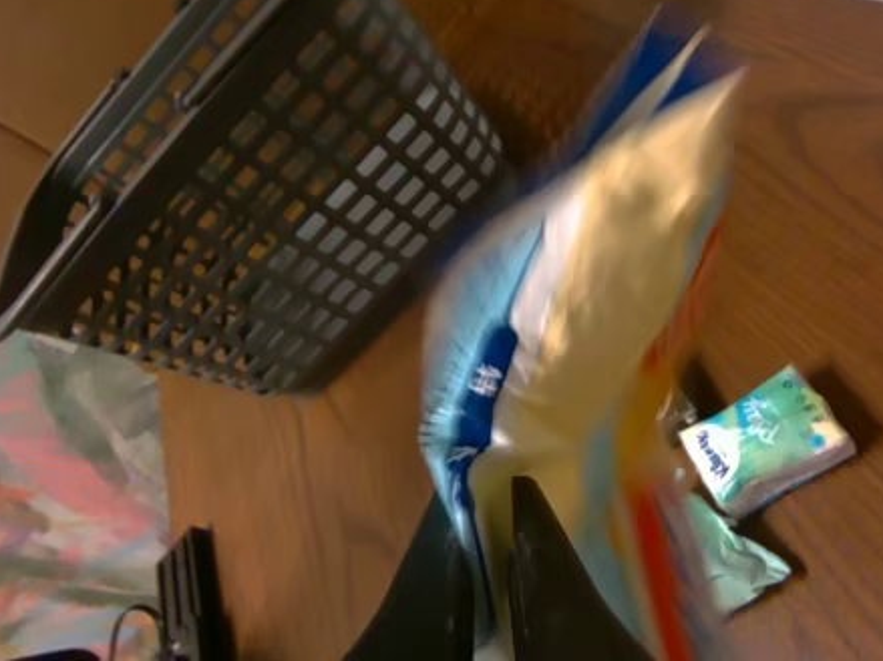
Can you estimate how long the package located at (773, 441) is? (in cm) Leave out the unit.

7.2

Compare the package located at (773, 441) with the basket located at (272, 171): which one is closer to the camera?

package

